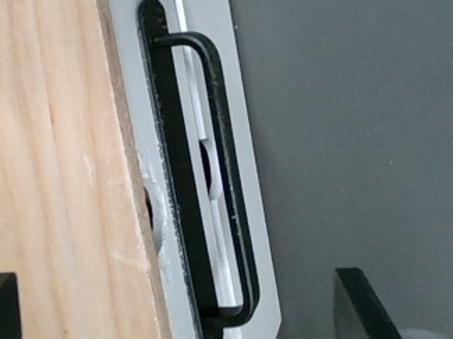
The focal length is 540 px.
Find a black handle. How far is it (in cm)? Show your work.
Location: (212, 317)
Edge pixels: (178, 32), (228, 326)
Apparent size = sqrt((228 - 178)^2 + (326 - 32)^2) = 298 px
True size ≈ 16.6 cm
Distance from the camera = focal length * true size / apparent size = 540 * 16.6 / 298 = 30.1 cm
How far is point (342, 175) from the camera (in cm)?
43.1
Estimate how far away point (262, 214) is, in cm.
44.6
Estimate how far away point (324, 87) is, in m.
0.424
